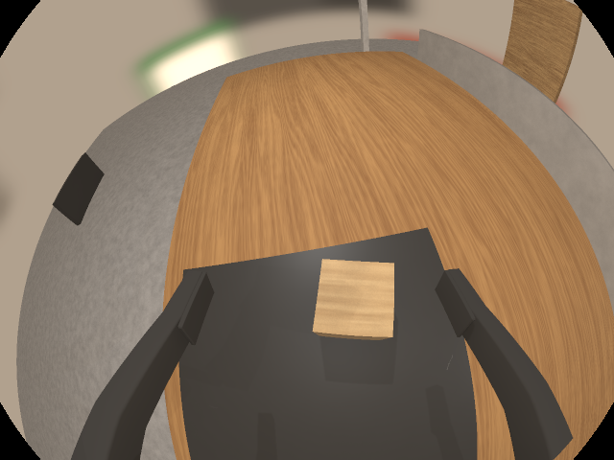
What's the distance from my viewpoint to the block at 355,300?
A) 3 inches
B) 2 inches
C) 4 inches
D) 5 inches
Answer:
D
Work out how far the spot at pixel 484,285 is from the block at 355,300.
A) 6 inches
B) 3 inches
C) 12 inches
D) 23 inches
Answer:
A
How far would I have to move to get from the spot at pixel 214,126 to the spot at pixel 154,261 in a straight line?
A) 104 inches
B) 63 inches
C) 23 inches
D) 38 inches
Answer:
D
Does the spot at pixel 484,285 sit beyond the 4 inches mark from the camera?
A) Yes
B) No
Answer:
A
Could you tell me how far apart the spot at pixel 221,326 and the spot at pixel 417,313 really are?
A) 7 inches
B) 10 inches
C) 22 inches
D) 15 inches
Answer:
A
